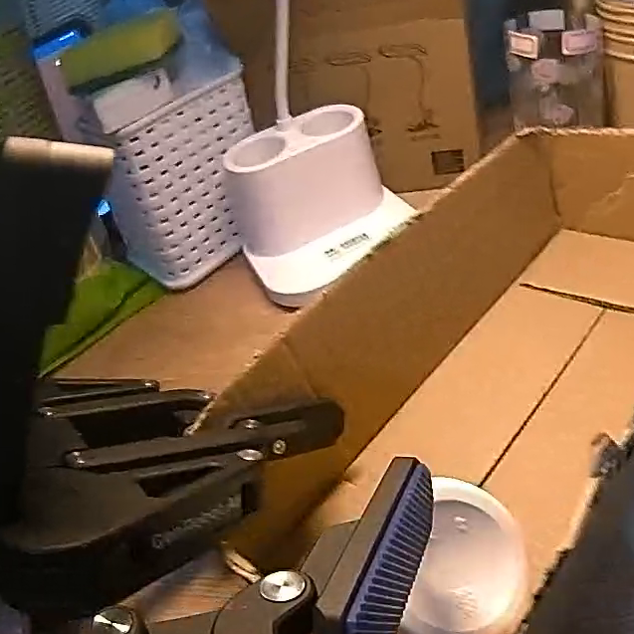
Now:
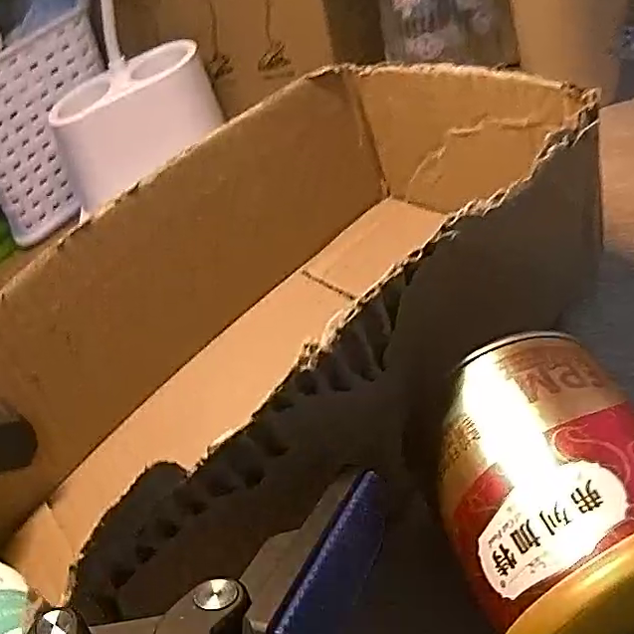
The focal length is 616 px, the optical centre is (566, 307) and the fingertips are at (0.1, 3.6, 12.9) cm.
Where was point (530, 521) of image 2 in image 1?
out of view
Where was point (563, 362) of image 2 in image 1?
out of view
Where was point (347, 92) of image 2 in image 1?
[541, 148]
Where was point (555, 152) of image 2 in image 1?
out of view
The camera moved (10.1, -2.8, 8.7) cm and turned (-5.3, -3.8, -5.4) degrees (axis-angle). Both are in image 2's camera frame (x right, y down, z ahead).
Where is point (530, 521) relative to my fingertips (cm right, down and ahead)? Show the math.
Same point in image 1: out of view, so can't triangulate
Depth by eye ≈ 10.5 cm
Right of the camera ≈ -0.6 cm
Down from the camera ≈ 3.8 cm
Offset = (right, down, depth) - fingertips = (-0.6, 3.8, 10.5) - (0.1, 3.6, 12.9) = (-0.7, 0.2, -2.4) cm
Would the fingertips close on that exact spot? yes
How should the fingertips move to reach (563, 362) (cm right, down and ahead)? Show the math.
Same point in image 1: out of view, so can't triangulate
Depth by eye ≈ 13.1 cm
Right of the camera = (x - centre x) × depth / focal length = (563 - 566) × 13.1 / 616 = -0.1 cm
Down from the camera = (y - centre y) × depth / focal length = (362 - 307) × 13.1 / 616 = 1.2 cm
Offset = (right, down, depth) - fingertips = (-0.1, 1.2, 13.1) - (0.1, 3.6, 12.9) = (-0.2, -2.4, 0.2) cm
Would the fingertips close on that exact spot? no
